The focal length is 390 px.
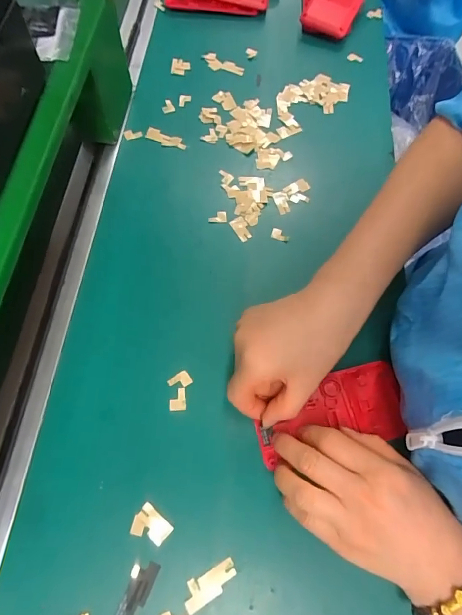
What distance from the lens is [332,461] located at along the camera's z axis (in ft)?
0.867

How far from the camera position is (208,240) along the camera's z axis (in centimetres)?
39.0

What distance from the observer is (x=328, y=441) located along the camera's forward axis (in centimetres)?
27.3

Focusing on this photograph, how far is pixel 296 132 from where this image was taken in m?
0.450

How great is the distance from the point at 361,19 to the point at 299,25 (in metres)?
0.091

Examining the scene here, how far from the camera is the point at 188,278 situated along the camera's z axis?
39.2 cm

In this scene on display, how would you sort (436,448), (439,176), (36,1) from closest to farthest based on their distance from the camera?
(436,448)
(439,176)
(36,1)

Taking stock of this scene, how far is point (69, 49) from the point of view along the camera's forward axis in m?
0.330

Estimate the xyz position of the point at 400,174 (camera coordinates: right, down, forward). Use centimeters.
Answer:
(13.8, -10.8, 32.2)

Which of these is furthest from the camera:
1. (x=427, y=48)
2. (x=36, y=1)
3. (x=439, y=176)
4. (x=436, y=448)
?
(x=427, y=48)

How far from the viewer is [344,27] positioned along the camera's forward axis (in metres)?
0.495

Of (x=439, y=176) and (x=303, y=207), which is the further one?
(x=303, y=207)

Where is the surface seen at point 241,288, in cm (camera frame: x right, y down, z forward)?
(1.1, -1.9, 39.8)

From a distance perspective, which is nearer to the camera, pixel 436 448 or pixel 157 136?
pixel 436 448

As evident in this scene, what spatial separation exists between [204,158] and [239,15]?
24.7 cm

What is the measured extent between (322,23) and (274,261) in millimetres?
337

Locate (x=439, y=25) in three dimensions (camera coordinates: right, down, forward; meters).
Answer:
(0.409, -0.553, 0.779)

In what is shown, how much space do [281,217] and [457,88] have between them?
524 millimetres

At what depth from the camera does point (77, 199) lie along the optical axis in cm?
41.8

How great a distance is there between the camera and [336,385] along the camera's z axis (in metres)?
0.322

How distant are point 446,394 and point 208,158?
0.329 metres

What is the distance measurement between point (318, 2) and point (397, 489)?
0.558 meters

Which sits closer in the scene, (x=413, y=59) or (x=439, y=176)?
(x=439, y=176)
